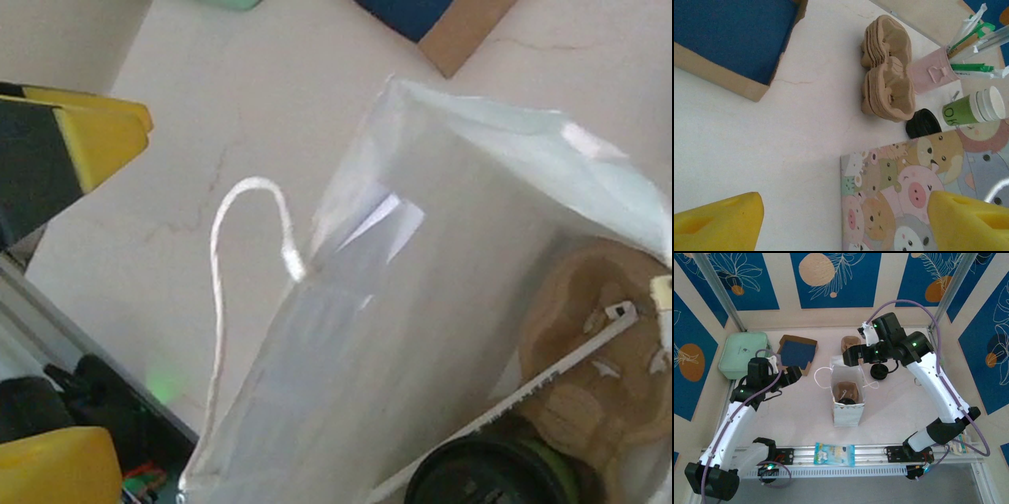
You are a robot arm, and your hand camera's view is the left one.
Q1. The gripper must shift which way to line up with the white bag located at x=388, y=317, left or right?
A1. Left.

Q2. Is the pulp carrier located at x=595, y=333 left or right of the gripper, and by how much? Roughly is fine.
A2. 11 cm right.

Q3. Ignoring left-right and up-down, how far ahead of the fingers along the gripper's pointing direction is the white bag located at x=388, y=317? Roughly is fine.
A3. Around 15 cm.

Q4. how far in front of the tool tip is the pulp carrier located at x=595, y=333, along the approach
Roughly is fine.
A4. Around 26 cm.

